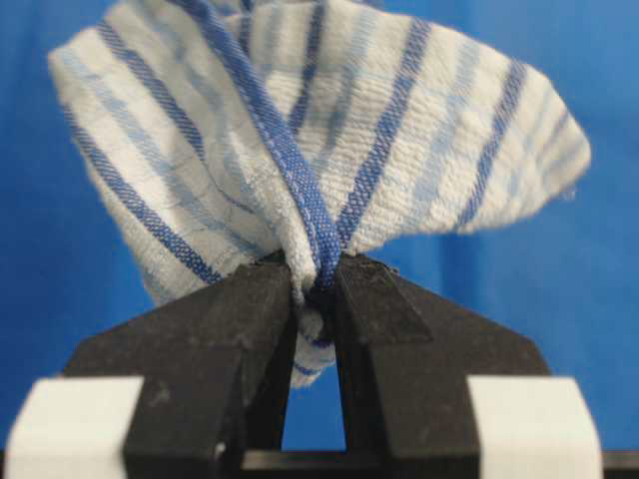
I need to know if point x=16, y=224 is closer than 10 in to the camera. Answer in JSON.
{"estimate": false}

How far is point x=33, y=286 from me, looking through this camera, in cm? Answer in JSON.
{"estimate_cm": 37.6}

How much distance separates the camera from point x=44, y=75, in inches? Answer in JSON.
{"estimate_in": 17.3}

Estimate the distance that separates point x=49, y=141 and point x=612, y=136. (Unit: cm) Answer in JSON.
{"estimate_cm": 38.7}

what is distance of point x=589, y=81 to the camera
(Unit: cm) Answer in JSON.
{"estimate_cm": 46.2}

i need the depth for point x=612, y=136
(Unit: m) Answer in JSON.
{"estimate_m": 0.446}

